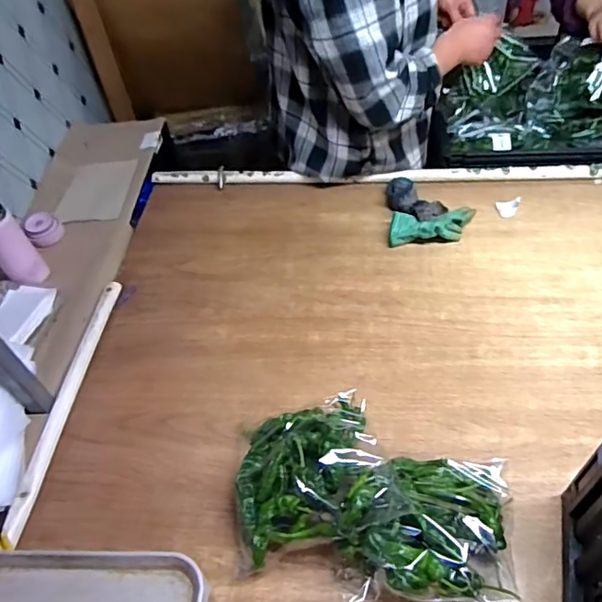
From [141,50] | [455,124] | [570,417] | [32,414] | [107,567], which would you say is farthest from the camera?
[141,50]

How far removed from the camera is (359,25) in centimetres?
87.2

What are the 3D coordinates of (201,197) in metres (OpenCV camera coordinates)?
(-0.207, -0.211, 1.181)

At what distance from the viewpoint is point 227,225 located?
1129mm

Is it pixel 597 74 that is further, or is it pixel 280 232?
pixel 597 74

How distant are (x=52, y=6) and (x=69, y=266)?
0.694 metres

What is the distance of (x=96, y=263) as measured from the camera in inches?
41.83

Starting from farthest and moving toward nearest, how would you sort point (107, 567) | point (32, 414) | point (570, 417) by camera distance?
1. point (32, 414)
2. point (570, 417)
3. point (107, 567)

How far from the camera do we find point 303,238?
3.515 ft

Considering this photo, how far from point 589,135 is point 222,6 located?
975 millimetres

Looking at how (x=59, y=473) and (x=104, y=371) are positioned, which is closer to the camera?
(x=59, y=473)

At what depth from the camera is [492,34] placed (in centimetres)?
108.9

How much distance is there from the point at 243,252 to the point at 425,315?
0.386 meters

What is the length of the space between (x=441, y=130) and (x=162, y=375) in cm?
80.4

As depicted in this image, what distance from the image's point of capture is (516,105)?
1.357m

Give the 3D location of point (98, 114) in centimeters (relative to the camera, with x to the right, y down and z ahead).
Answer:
(-52.9, -47.8, 153.0)

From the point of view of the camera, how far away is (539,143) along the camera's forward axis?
132.7 centimetres

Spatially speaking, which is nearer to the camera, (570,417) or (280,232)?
(570,417)

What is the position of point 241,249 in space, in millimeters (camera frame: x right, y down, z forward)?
(-114, -93, 1068)

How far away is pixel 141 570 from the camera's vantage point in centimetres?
54.8

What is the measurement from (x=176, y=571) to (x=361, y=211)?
78.2cm

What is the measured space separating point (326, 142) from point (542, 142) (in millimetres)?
602

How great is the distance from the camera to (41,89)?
1304mm
